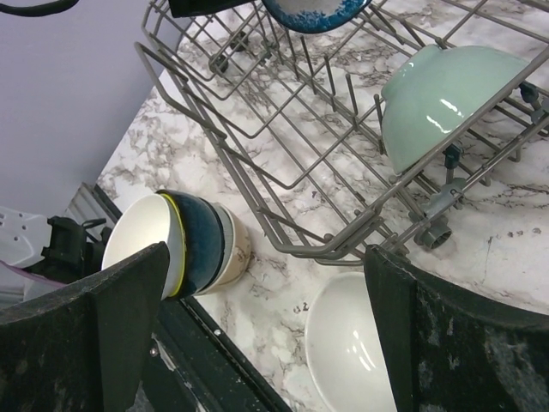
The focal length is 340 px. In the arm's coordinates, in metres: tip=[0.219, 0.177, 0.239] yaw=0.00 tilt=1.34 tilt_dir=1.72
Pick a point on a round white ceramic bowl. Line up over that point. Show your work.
Round white ceramic bowl: pixel (346, 362)
Going straight down, the gripper lands at: (397, 309)
Gap right in the picture ~ -0.044 m
Gap up in the picture ~ -0.046 m
Picture right, in the arm's axes = (cos(yaw), sin(yaw)) = (cos(0.00), sin(0.00)) = (1.000, 0.000)
Picture up, in the arm's axes = (-sin(yaw), cos(yaw)) = (0.000, 1.000)
Move = gap right * picture right + gap up * picture up = -0.044 * (1.000, 0.000) + (-0.046) * (0.000, 1.000) = (-0.044, -0.046) m
Goal = tip + move = (0.219, 0.177) + (-0.044, -0.046) = (0.175, 0.131) m
Length of the move = sqrt((-0.044)**2 + (-0.046)**2) = 0.064 m
Already lined up (within 0.02 m)? 0.064 >= 0.02, so no
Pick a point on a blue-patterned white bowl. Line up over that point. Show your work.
Blue-patterned white bowl: pixel (304, 16)
Going straight down, the gripper lands at: (397, 309)
Gap right in the picture ~ 0.012 m, ignoring height (the point only appears left of the landing spot because of the viewpoint)
Gap up in the picture ~ 0.186 m
Picture right, in the arm's axes = (cos(yaw), sin(yaw)) = (cos(0.00), sin(0.00)) = (1.000, 0.000)
Picture up, in the arm's axes = (-sin(yaw), cos(yaw)) = (0.000, 1.000)
Move = gap right * picture right + gap up * picture up = 0.012 * (1.000, 0.000) + 0.186 * (0.000, 1.000) = (0.012, 0.186) m
Goal = tip + move = (0.219, 0.177) + (0.012, 0.186) = (0.231, 0.363) m
Length of the move = sqrt(0.012**2 + 0.186**2) = 0.186 m
Already lined up (within 0.02 m)? 0.186 >= 0.02, so no
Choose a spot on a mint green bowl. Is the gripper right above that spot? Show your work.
Mint green bowl: pixel (441, 86)
Going straight down, the gripper lands at: (397, 309)
Gap right in the picture ~ 0.086 m
Gap up in the picture ~ 0.123 m
Picture right, in the arm's axes = (cos(yaw), sin(yaw)) = (cos(0.00), sin(0.00)) = (1.000, 0.000)
Picture up, in the arm's axes = (-sin(yaw), cos(yaw)) = (0.000, 1.000)
Move = gap right * picture right + gap up * picture up = 0.086 * (1.000, 0.000) + 0.123 * (0.000, 1.000) = (0.086, 0.123) m
Goal = tip + move = (0.219, 0.177) + (0.086, 0.123) = (0.305, 0.300) m
Length of the move = sqrt(0.086**2 + 0.123**2) = 0.150 m
Lined up (within 0.02 m)? 0.150 >= 0.02, so no
